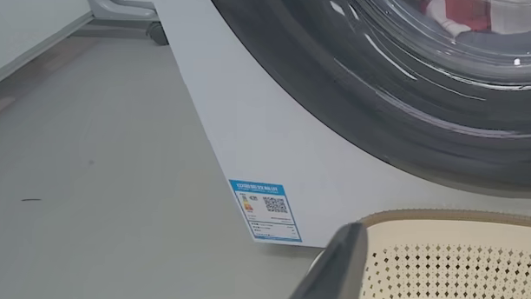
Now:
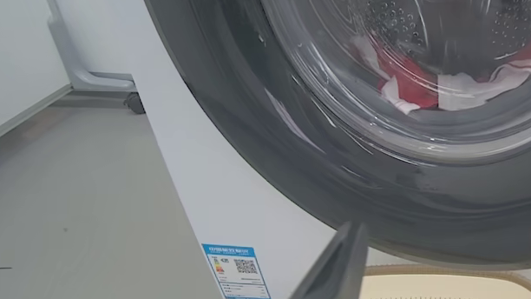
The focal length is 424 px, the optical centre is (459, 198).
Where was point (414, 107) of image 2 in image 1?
[463, 28]
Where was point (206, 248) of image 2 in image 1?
[233, 184]
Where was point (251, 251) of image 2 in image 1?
[280, 189]
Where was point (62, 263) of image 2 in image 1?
[90, 196]
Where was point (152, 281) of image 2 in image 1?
[180, 216]
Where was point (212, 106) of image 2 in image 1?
[235, 21]
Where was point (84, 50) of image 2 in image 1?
out of view
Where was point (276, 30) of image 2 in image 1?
out of view
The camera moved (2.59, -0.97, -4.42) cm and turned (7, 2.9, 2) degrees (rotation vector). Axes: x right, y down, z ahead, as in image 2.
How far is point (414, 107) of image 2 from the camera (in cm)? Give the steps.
Match in image 1: (463, 28)
Lens distortion: small
Corrected for the turn = (463, 28) rotated by (-7, -2.9, -2) degrees = (437, 86)
Parallax in x = 437 - 414 = 23 px
Pixels from centre = 437 - 459 = -22 px
Depth = (focal length * move right - pixels from centre * move ahead) / parallax = (424 * 2.59 - (-22) * (-4.42)) / 23 = (1098.16 - 97.24) / 23 = 1000.92 / 23 = 43.5 cm
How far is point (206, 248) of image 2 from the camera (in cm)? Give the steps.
Match in image 1: (233, 184)
Lens distortion: small
Corrected for the turn = (233, 184) rotated by (-7, -2.9, -2) degrees = (204, 245)
Parallax in y = 245 - 248 = -3 px, too small to triangulate
Depth by eye ~ 51.9 cm
